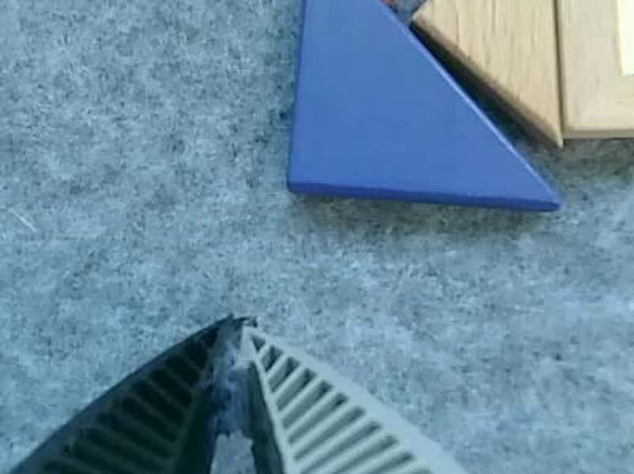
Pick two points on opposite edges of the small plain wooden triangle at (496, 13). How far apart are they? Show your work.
Actual size: about 2.3 cm
Endpoints: (413, 19), (553, 10)
Apparent size = sqrt((553 - 413)^2 + (19 - 10)^2) = 140 px
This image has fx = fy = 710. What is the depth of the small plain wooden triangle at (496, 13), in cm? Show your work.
Distance from the camera = focal length * actual size / apparent size = 710 * 2.3 / 140 = 11.7 cm
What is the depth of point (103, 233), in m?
0.133
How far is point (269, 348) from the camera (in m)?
0.114
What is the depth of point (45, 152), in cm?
13.5
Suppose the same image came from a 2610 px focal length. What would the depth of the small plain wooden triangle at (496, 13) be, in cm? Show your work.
Distance from the camera = focal length * actual size / apparent size = 2610 * 2.3 / 140 = 42.9 cm
